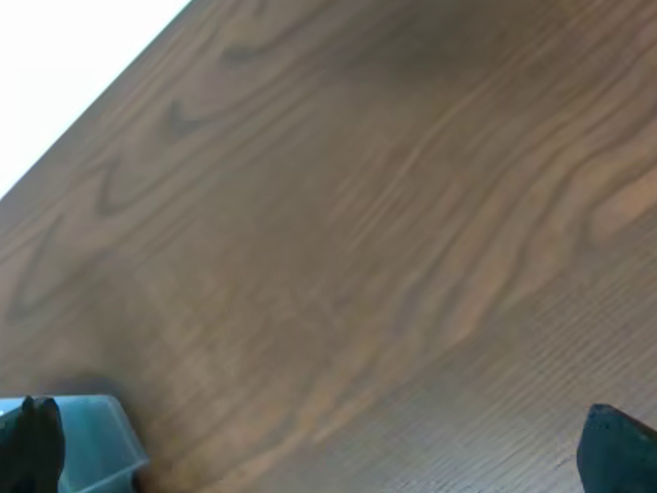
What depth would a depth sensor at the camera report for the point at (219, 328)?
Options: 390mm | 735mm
390mm
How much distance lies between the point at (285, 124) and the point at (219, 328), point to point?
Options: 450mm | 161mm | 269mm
161mm
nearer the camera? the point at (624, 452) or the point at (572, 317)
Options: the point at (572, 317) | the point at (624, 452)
the point at (624, 452)
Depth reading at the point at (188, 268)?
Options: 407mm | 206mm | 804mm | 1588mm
407mm
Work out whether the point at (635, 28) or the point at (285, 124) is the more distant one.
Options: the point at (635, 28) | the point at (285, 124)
the point at (285, 124)
